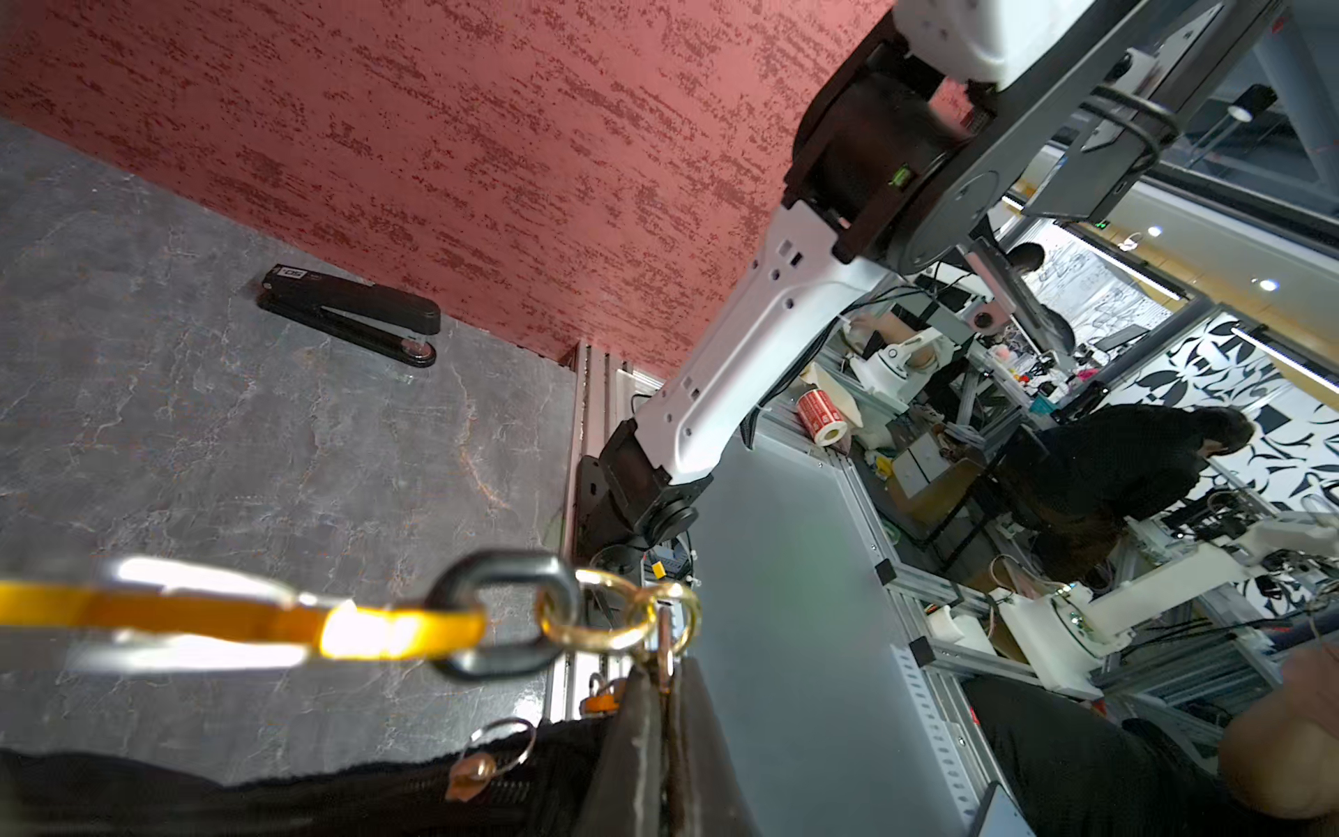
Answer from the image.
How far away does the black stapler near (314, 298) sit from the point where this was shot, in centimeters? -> Close to 43.8 centimeters.
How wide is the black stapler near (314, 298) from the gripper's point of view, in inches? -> Something like 2.1 inches.
